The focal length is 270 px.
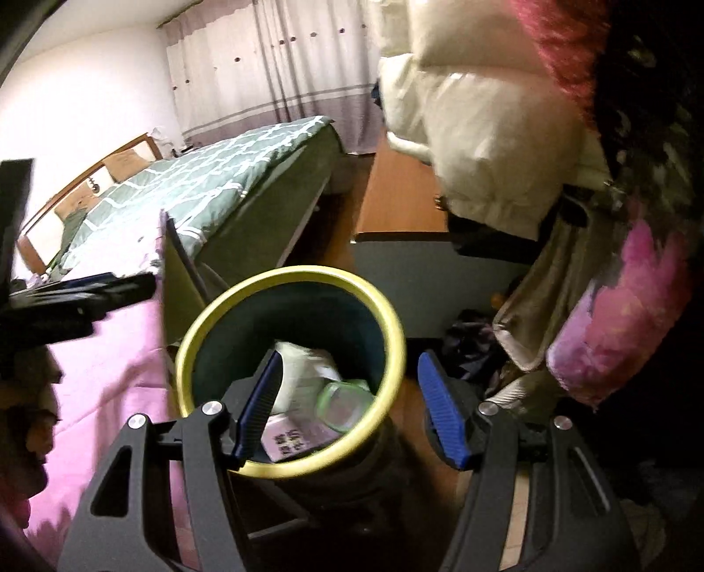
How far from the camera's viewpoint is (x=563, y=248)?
171 millimetres

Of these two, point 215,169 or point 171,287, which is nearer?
point 171,287

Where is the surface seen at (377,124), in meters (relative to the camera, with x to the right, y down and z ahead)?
(0.280, -1.643, 2.361)

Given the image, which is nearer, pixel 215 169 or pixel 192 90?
pixel 215 169

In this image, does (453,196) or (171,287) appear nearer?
(453,196)

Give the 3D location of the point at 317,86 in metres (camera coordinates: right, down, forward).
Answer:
(-0.330, -2.056, 2.180)

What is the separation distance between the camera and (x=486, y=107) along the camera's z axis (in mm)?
133

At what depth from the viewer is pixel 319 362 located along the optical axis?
0.923 feet

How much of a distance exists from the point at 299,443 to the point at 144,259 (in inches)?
12.86

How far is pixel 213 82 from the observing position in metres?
2.152

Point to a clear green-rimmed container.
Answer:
(346, 403)

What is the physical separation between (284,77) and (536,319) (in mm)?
3063

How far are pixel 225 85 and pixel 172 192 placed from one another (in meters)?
2.080

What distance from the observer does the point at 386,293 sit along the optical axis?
67.8 cm

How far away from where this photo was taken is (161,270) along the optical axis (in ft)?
0.990

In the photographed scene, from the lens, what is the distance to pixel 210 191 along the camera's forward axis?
949 millimetres

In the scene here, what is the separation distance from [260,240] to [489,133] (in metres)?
0.963

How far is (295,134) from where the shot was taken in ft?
4.654
